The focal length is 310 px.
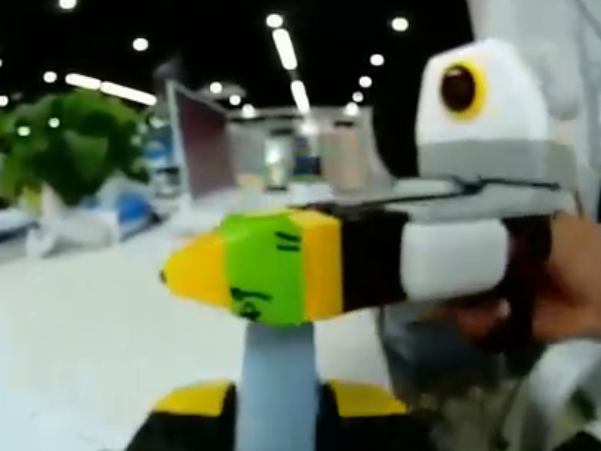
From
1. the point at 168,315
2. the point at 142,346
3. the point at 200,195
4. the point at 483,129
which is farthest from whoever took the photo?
the point at 200,195

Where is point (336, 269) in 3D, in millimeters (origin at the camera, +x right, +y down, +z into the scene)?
(8, 10, 69)

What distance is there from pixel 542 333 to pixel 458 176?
0.09 meters

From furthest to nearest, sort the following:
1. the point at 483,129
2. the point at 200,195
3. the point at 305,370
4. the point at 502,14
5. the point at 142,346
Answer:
the point at 502,14
the point at 200,195
the point at 142,346
the point at 483,129
the point at 305,370

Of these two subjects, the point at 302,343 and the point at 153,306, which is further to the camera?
the point at 153,306

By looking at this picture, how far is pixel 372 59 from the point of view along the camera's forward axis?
4.57 meters

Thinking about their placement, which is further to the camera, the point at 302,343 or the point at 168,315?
the point at 168,315

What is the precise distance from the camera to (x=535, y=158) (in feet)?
0.31

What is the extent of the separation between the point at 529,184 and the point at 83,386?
22.7 cm

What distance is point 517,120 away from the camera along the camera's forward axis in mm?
98

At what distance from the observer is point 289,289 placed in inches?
2.64

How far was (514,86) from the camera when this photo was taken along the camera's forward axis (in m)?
0.10

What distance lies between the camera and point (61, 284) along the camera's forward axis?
0.25m

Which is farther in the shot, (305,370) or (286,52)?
(286,52)

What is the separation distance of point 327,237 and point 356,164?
533.5 cm

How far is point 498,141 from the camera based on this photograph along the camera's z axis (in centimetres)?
10.8

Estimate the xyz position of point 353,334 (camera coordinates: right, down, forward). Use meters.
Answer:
(0.033, 0.068, 0.186)

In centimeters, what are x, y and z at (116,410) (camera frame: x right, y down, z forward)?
(-8.4, 8.5, 10.8)

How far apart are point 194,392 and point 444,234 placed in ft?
0.30

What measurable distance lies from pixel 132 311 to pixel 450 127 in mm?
241

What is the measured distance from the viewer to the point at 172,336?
0.18 metres

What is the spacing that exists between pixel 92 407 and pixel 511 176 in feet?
0.69

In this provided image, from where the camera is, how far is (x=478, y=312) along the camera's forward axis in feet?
0.35
